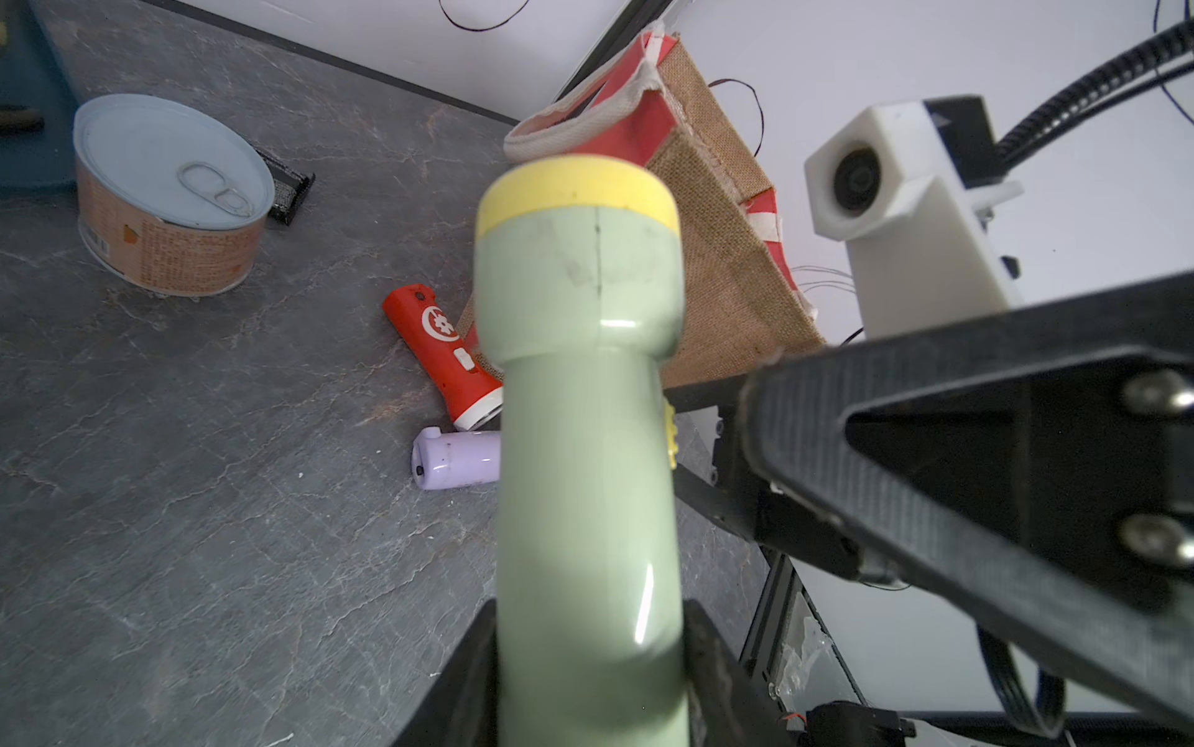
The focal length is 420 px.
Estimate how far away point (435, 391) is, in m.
0.338
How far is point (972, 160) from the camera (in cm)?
12.3
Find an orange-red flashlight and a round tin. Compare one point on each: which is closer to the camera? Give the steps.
Orange-red flashlight: at (446, 354), depth ~ 31.9 cm
Round tin: at (169, 193), depth ~ 20.8 cm
Depths: 20.8 < 31.9
Answer: round tin
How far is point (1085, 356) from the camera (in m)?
0.066
